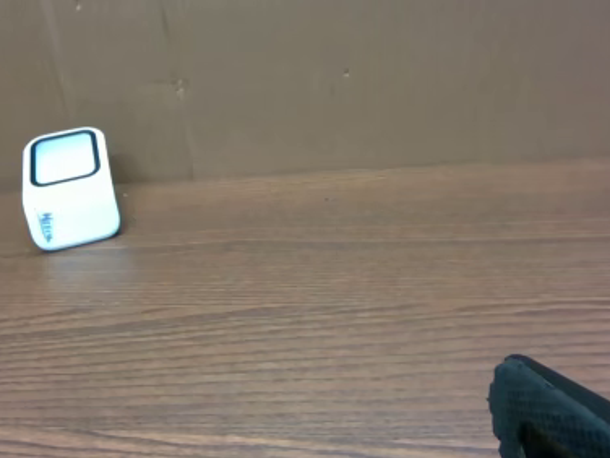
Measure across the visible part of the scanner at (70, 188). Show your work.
True size ≈ 9.2 cm
Opposite edges: (21, 199), (113, 179)
Size in the image = √((113 − 21)² + (199 − 179)²) = 94 px
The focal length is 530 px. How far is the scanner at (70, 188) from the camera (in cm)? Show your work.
Depth = focal length × true size / size in the image = 530 × 9.2 / 94 = 51.9 cm
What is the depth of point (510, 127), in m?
0.573
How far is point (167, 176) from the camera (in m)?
0.670
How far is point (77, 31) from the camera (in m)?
0.608
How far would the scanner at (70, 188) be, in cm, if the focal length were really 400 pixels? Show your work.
Depth = focal length × true size / size in the image = 400 × 9.2 / 94 = 39.1 cm
